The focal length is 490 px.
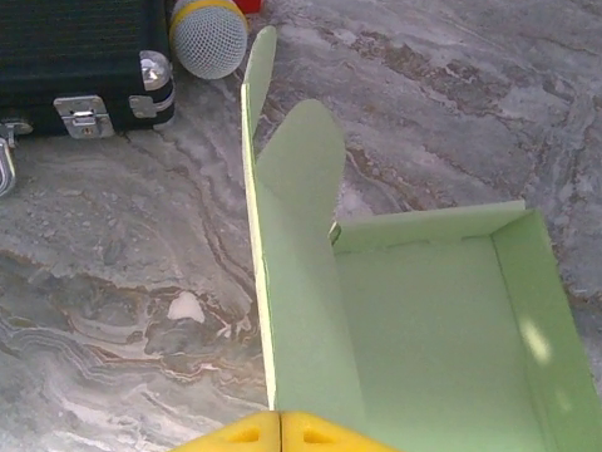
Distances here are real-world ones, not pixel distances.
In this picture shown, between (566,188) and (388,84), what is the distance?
0.478 feet

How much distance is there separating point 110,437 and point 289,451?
0.743 feet

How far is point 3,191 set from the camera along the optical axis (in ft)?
0.94

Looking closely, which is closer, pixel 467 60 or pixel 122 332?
pixel 122 332

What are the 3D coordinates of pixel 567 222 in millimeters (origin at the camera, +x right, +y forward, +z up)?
(183, 348, 2)

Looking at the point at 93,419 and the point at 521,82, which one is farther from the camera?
the point at 521,82

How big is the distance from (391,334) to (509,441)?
89mm

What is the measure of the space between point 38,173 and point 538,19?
0.40m

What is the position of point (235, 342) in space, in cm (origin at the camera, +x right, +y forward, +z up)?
(-3.9, 28.5, -6.8)

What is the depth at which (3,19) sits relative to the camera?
0.882ft

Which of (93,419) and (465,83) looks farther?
(465,83)

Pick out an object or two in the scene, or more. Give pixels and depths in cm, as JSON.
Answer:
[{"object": "microphone", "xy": [206, 32], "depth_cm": 30.8}, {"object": "paper box", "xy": [429, 330], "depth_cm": 29.2}]

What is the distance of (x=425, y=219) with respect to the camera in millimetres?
281

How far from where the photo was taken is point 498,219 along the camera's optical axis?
302 mm

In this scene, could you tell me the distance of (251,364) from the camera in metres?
0.28

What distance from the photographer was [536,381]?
0.955 feet

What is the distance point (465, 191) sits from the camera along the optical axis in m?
0.34

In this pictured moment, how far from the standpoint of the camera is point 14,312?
10.75 inches
